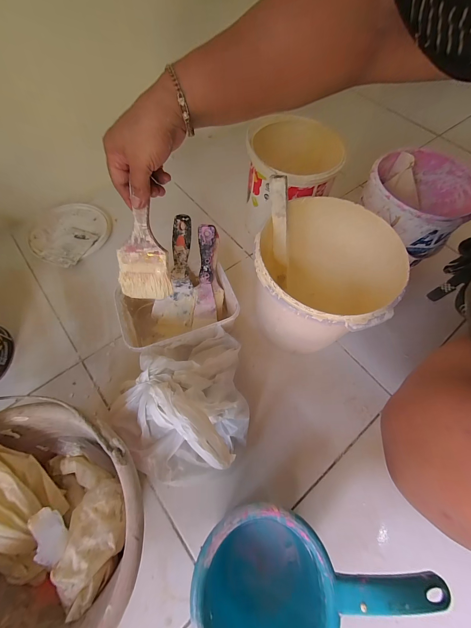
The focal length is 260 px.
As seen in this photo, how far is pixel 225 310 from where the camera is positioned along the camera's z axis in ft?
1.623

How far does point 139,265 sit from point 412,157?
50.9 centimetres

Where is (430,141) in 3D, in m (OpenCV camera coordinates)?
(0.614, -0.543, 0.804)

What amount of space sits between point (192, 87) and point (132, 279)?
229 mm

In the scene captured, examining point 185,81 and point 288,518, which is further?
point 288,518

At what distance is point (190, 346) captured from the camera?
0.426 metres

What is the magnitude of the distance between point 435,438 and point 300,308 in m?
0.179

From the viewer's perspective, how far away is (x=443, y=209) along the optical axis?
1.627ft

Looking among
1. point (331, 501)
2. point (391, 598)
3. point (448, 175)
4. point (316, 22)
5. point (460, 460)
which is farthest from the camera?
point (448, 175)

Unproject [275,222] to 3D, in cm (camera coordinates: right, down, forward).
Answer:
(5.8, -13.4, 37.5)

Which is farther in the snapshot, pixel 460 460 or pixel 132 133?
pixel 132 133

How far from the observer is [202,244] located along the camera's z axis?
16.64 inches

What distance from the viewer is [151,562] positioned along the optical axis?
34.6cm

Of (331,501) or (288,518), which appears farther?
(331,501)

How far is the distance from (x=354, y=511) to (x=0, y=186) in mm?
883

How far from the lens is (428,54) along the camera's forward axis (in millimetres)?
212

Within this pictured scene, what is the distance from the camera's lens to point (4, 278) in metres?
0.547

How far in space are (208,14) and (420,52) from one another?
1.989ft

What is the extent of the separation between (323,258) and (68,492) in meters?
0.538

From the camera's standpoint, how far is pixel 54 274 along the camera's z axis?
52.6 cm

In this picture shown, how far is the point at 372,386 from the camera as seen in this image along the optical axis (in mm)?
463

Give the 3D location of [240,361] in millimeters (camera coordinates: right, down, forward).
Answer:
(10, 84, 457)

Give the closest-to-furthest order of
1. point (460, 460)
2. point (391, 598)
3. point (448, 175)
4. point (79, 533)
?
point (460, 460), point (391, 598), point (79, 533), point (448, 175)
